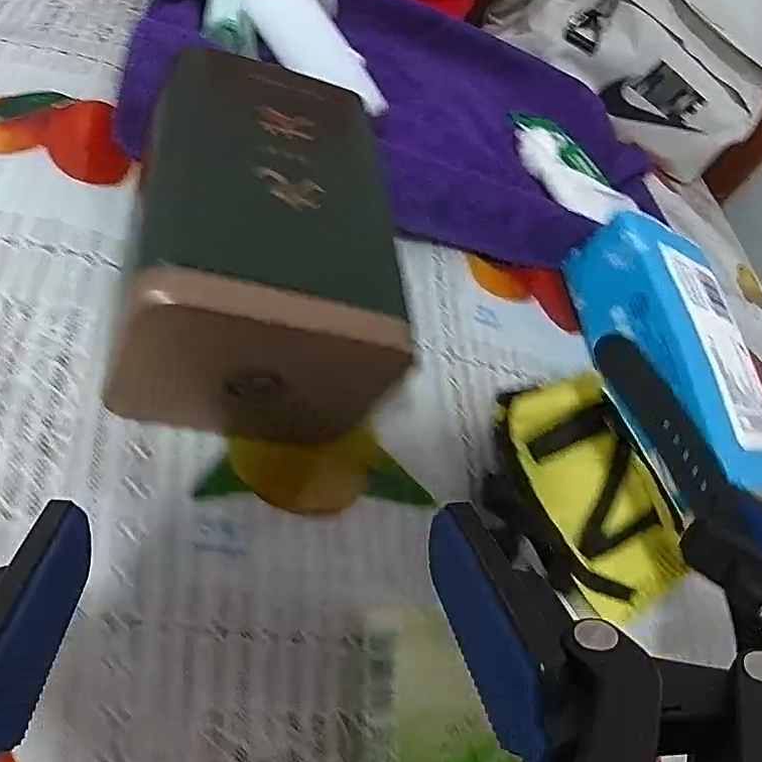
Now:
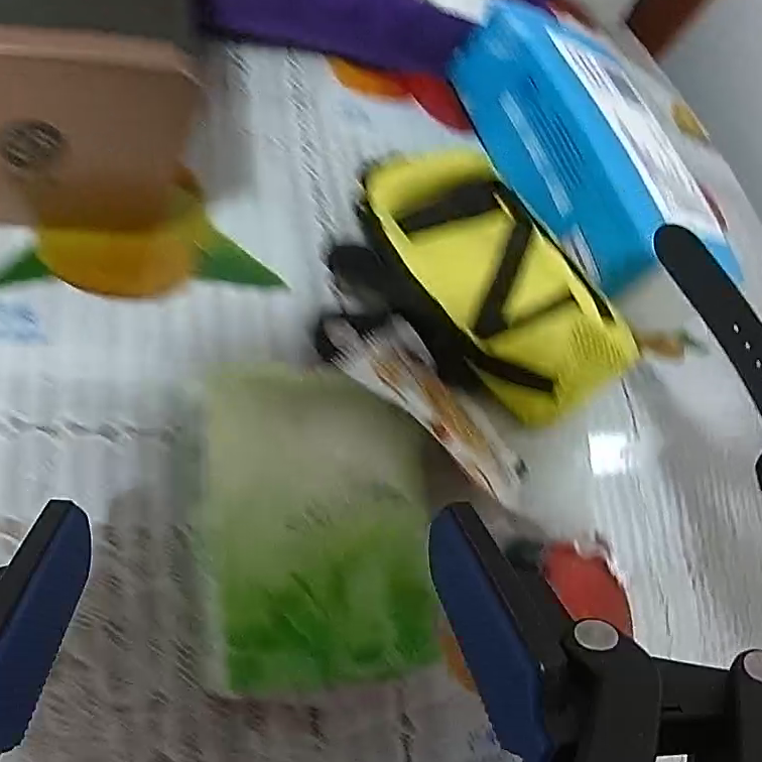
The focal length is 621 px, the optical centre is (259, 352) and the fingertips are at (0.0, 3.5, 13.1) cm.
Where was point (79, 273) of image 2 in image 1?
[267, 486]
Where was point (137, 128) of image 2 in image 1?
[354, 385]
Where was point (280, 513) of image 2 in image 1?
[445, 719]
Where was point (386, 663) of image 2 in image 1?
out of view
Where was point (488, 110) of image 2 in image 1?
[597, 315]
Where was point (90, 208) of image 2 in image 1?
[282, 428]
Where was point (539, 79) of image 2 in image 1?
[649, 296]
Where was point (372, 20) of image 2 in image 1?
[511, 222]
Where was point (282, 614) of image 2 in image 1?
out of view
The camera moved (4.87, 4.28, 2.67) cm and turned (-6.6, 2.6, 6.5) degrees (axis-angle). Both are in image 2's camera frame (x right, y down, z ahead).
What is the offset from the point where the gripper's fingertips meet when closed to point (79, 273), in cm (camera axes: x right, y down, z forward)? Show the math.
In image 1: (267, 486)
Lens distortion: small
With the camera's turn undone = (267, 486) rotated by (6.6, -2.6, -6.5) degrees = (250, 413)
Shift in x = 250 - 79 = 171 px
Pixels from centre = 250 - 259 = -9 px
Depth = (focal length * move right - pixels from centre * move ahead) / shift = (621 * 4.87 - (-9) * 2.67) / 171 = (3024.27 - (-24.03)) / 171 = 3048.3 / 171 = 17.8 cm
Right of the camera ~ -5.4 cm
Down from the camera ~ -2.3 cm
Offset = (right, down, depth) - fingertips = (-5.4, -2.3, 17.8) - (0.0, 3.5, 13.1) = (-5.4, -5.8, 4.7) cm
Between the fingers? no
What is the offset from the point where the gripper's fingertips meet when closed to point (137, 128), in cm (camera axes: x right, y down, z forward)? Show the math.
In image 1: (354, 385)
Lens distortion: significant, but it mostly cancels in the depth
With the camera's turn undone = (354, 385) rotated by (6.6, -2.6, -6.5) degrees = (325, 304)
Shift in x = 325 - 137 = 188 px
Pixels from centre = 325 - 259 = 66 px
Depth = (focal length * move right - pixels from centre * move ahead) / shift = (621 * 4.87 - 66 * 2.67) / 188 = (3024.27 - 176.22) / 188 = 2848.05 / 188 = 15.1 cm
Right of the camera ~ -3.2 cm
Down from the camera ~ -5.8 cm
Offset = (right, down, depth) - fingertips = (-3.2, -5.8, 15.1) - (0.0, 3.5, 13.1) = (-3.2, -9.3, 2.0) cm
Between the fingers? no
